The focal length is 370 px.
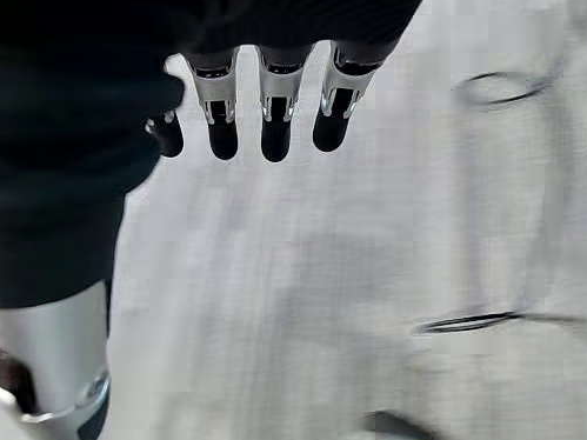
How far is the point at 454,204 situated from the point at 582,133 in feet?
0.748

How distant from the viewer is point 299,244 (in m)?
0.723

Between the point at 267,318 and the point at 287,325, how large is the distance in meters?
0.041

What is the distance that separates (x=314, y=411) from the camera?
60.9cm

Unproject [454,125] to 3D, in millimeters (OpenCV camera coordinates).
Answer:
(292, -173, 742)

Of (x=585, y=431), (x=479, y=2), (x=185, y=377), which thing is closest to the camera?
(x=585, y=431)

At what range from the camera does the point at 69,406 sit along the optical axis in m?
0.067

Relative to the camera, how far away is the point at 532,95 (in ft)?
2.411

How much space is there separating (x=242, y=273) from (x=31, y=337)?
0.684 meters

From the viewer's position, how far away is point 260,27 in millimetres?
88

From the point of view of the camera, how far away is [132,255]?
0.801 m

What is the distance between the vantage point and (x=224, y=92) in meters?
0.154

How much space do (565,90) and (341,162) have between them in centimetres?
39.2

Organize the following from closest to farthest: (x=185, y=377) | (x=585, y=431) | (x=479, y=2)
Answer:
(x=585, y=431) < (x=185, y=377) < (x=479, y=2)

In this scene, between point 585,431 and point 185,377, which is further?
point 185,377

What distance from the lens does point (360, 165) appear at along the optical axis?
74.9 centimetres

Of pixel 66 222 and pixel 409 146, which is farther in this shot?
pixel 409 146

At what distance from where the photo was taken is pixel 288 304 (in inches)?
26.93

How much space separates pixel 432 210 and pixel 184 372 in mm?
545

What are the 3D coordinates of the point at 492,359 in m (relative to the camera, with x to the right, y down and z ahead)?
(0.281, 0.201, 0.565)

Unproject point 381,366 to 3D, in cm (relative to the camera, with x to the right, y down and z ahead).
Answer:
(13.7, 23.1, 59.8)

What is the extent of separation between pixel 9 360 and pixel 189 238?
75.5cm
